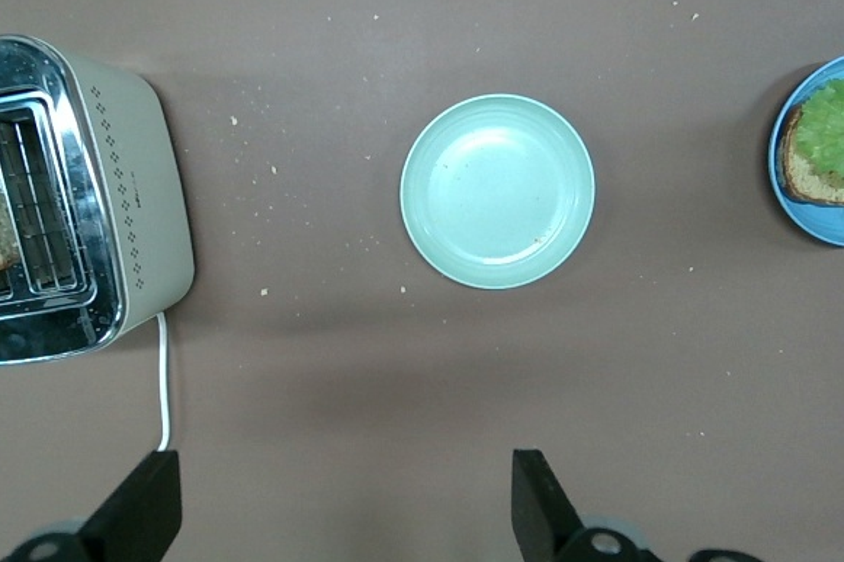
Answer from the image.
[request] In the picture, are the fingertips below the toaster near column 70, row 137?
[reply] Yes
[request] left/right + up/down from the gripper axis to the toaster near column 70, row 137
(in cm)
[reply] Left 22.2 cm; up 12.3 cm
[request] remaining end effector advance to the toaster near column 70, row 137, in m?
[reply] 0.260 m
